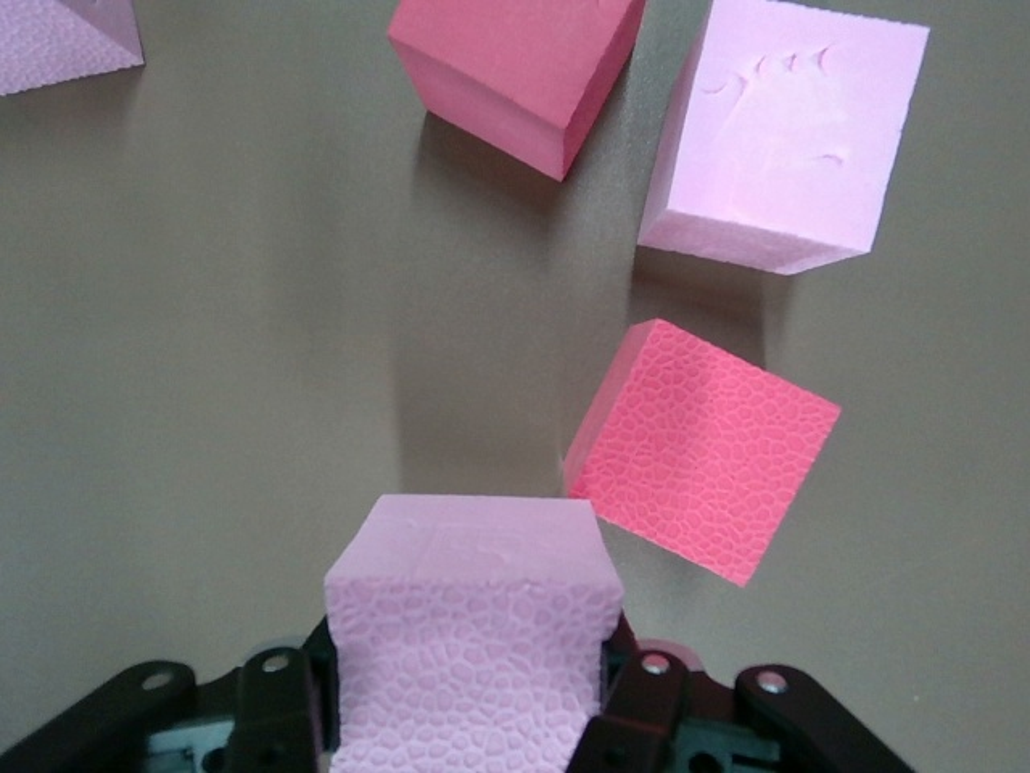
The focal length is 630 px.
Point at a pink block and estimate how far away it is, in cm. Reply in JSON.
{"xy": [696, 450], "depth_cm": 18.1}
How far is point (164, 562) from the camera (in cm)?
25.6
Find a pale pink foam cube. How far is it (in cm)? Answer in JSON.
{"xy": [473, 607], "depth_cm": 12.5}
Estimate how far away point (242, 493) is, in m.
0.252
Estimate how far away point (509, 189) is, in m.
0.238
